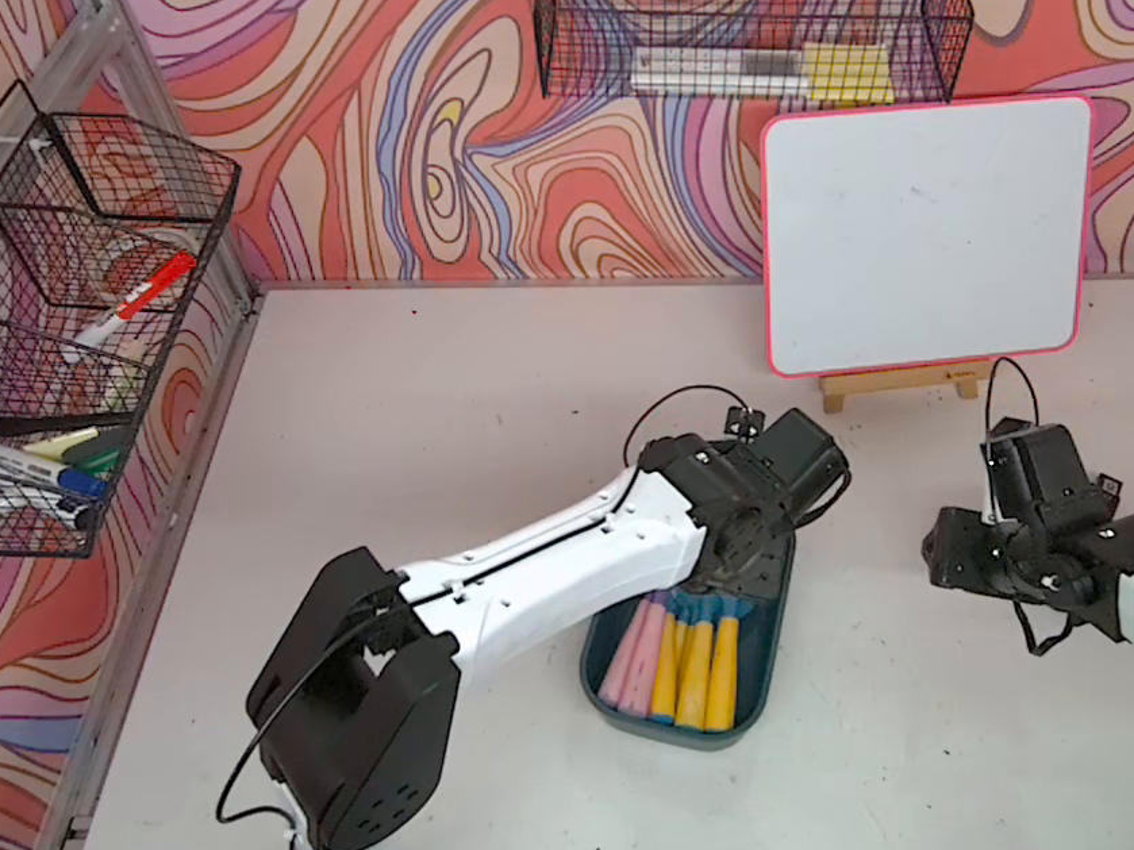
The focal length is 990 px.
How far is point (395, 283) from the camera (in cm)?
126.4
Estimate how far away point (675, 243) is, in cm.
123.3
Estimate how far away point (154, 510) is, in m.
1.07
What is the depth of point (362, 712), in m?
0.46
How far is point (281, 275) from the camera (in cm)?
125.2
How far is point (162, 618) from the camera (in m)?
0.95
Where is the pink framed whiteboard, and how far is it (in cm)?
(926, 231), 102.6 cm
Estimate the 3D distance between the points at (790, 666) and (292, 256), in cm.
78.4
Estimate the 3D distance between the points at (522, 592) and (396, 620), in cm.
6.5
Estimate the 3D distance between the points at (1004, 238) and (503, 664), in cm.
76.0
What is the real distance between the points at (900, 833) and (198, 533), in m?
0.73
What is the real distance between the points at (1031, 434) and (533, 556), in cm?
38.5
